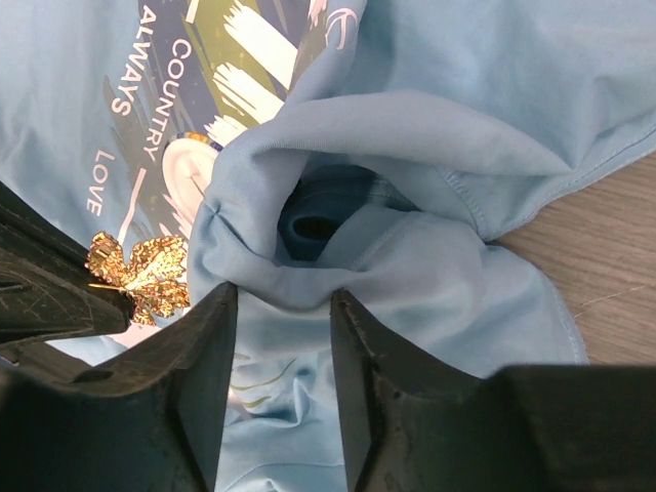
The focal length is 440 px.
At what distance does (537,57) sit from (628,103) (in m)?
0.038

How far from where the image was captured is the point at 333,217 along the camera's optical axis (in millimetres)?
190

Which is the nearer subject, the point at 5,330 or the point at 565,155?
the point at 5,330

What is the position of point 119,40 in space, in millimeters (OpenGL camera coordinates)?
(-132, 131, -269)

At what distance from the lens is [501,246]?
21.5 cm

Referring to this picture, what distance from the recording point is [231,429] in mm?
226

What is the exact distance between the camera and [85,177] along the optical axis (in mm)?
286

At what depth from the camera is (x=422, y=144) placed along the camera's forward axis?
0.506 ft

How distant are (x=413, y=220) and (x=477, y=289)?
35mm

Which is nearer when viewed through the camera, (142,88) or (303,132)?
(303,132)

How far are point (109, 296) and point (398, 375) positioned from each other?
0.382 ft

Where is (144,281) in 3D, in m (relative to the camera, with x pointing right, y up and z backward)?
(-0.066, -0.013, -0.154)

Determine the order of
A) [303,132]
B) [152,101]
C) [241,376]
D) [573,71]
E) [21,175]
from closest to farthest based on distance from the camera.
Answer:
[303,132], [573,71], [241,376], [152,101], [21,175]

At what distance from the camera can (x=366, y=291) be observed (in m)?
0.153

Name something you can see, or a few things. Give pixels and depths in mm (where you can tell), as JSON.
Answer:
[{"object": "brooch", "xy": [140, 271], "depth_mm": 154}, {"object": "shirt", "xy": [284, 257]}]

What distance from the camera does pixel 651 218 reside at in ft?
0.651

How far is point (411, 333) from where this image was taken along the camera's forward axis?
16.7 centimetres

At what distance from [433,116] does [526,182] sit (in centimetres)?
6.2
